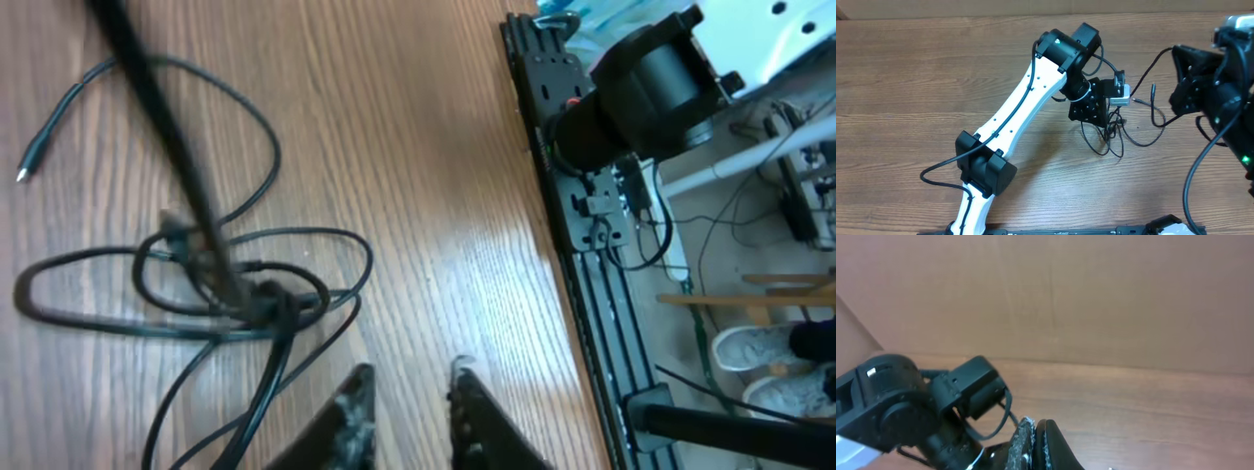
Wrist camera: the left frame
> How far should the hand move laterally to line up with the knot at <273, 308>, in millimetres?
Should be 104 millimetres to the left.
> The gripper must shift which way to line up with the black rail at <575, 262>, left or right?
Right for the black rail at <575, 262>.
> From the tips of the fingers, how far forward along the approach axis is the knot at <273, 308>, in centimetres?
Roughly 17.9 centimetres ahead of the tips.
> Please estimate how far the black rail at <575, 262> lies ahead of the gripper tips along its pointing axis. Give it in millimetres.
Around 262 millimetres to go.
